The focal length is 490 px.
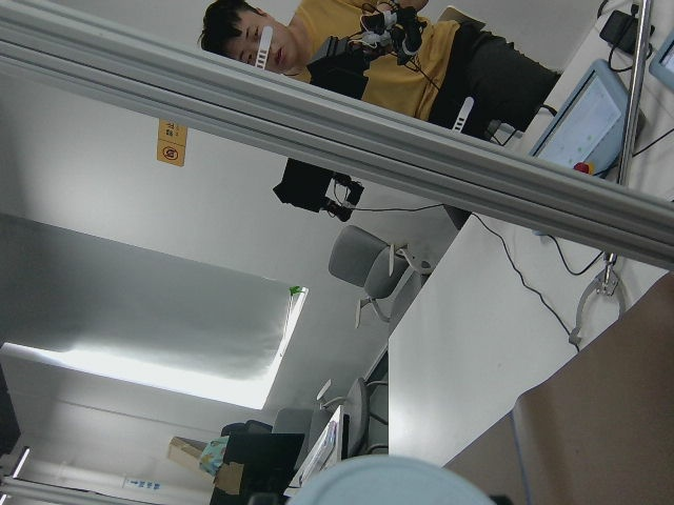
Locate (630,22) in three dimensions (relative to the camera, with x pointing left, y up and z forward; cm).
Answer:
(-52.6, 41.2, 87.2)

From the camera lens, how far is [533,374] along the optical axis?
930mm

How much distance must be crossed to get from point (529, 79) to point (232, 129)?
3.580 feet

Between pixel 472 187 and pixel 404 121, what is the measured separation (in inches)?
3.49

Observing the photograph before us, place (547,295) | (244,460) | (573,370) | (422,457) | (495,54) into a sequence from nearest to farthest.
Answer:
(573,370) → (547,295) → (422,457) → (495,54) → (244,460)

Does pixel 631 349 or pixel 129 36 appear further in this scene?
pixel 631 349

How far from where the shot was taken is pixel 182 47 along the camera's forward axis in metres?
0.404

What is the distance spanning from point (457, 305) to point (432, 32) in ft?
2.766

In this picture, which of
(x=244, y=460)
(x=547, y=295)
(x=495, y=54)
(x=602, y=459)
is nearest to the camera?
(x=602, y=459)

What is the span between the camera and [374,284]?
2.808 metres

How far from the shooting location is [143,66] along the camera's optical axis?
0.395 metres

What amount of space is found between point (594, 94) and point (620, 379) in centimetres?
57.1

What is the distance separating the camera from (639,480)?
52.8 centimetres

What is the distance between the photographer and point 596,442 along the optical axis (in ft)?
1.975

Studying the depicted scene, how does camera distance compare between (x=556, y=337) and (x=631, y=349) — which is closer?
(x=631, y=349)

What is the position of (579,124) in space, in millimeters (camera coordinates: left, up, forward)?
(-466, 244, 939)

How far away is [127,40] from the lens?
38.3 centimetres

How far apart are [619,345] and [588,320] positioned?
225 millimetres

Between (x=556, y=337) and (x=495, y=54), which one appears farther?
(x=495, y=54)

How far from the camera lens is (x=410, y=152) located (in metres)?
0.434

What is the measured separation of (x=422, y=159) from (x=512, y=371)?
714mm

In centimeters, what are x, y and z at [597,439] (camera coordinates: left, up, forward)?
(-32.1, -23.4, 60.1)

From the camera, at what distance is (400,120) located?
42.6 centimetres
